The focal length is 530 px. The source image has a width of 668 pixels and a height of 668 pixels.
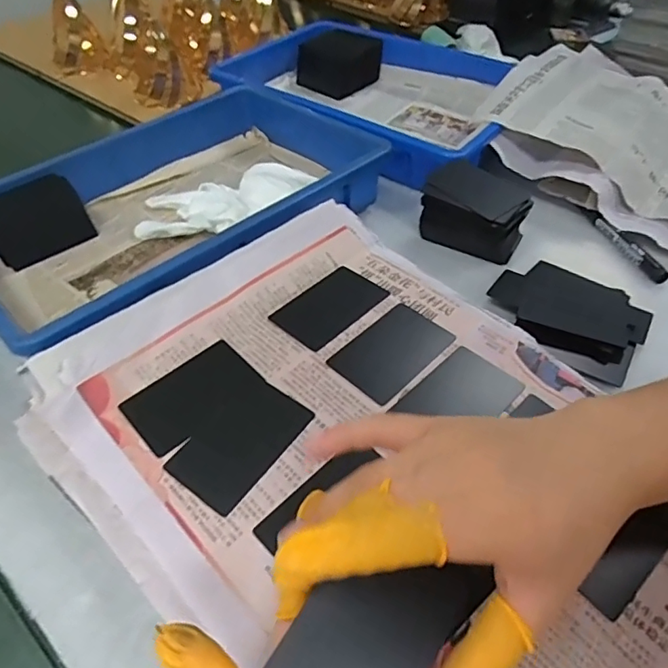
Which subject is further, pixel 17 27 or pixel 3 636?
pixel 17 27

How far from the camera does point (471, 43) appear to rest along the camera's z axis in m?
0.828

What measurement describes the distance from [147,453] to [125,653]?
0.108m

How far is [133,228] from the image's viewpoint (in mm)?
533

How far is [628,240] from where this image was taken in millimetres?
495

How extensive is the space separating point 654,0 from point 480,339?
580 mm

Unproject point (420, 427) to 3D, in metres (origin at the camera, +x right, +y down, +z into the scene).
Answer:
(0.038, 0.041, 0.233)

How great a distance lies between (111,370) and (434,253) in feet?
1.013

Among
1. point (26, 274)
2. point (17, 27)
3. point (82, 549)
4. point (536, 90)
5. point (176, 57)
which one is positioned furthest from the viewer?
point (17, 27)

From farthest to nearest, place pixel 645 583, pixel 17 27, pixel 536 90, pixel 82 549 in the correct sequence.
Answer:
pixel 17 27 → pixel 536 90 → pixel 82 549 → pixel 645 583

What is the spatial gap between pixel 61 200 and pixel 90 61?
1.349 feet

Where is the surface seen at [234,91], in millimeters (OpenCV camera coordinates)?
(-117, -284, 619)

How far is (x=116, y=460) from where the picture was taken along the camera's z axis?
1.066 feet

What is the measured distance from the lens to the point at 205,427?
41.2 cm

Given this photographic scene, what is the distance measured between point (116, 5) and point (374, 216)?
523mm

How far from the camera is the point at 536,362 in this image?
37.1cm

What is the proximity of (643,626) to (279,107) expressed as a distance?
566 mm

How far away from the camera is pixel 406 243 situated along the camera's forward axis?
513 mm

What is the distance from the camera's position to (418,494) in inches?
7.55

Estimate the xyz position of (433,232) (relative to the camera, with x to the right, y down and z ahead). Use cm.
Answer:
(9.8, -9.9, 51.8)

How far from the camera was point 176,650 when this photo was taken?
189 mm

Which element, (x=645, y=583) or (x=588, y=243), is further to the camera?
(x=588, y=243)

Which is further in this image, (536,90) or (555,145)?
(536,90)
